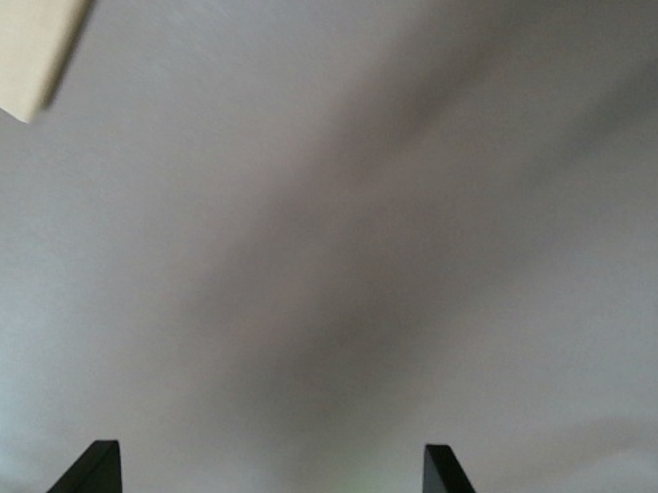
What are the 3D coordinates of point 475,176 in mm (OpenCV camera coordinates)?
(86, -41, 309)

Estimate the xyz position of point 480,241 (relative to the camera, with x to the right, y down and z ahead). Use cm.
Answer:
(9.7, -0.3, 33.6)

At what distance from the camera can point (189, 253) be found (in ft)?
1.24

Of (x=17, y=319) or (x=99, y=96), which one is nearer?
(x=99, y=96)

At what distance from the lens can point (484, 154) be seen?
11.79 inches

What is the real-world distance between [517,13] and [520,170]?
0.09 metres

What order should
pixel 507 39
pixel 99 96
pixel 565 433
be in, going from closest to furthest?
pixel 507 39 < pixel 99 96 < pixel 565 433

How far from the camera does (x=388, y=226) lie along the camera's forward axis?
0.34 m

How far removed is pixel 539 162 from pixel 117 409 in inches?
18.54

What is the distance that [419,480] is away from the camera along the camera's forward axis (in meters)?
0.53

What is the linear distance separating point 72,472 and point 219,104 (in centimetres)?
22.7

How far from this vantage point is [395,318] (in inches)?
15.31

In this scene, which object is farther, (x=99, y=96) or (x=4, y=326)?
(x=4, y=326)

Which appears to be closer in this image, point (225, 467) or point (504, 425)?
point (504, 425)

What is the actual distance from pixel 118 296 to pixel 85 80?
18.4 cm

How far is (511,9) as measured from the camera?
9.96 inches

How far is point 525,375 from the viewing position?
407 millimetres

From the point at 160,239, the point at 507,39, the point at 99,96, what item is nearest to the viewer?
the point at 507,39

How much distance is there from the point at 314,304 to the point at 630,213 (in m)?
0.22

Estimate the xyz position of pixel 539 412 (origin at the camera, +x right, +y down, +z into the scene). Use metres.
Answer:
(0.177, 0.141, 0.434)

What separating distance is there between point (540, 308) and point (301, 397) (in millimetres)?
225

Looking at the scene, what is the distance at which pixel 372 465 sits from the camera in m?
0.52

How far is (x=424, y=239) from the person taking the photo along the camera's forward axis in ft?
1.12
